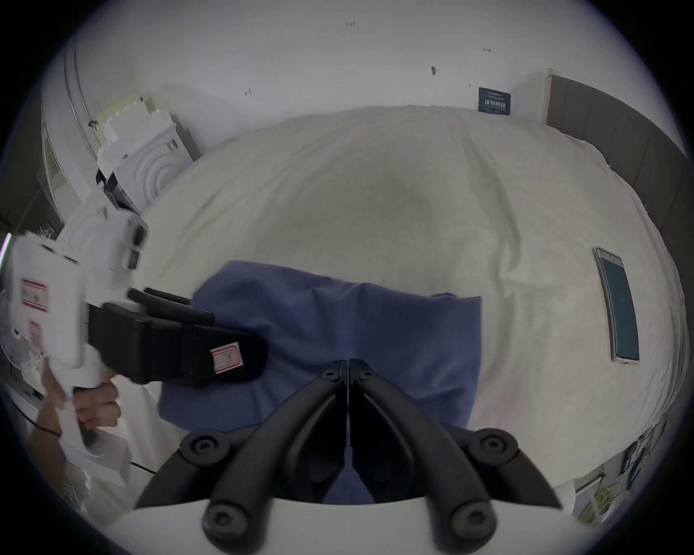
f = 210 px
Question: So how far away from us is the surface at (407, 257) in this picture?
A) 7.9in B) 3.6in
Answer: A

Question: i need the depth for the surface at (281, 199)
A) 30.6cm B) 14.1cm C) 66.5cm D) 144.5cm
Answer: A

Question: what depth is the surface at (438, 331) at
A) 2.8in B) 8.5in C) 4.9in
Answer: C

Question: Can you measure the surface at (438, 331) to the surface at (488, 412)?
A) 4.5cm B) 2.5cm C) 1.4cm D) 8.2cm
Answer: D

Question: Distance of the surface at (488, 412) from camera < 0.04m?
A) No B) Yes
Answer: A

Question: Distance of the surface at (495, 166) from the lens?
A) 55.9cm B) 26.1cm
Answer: B

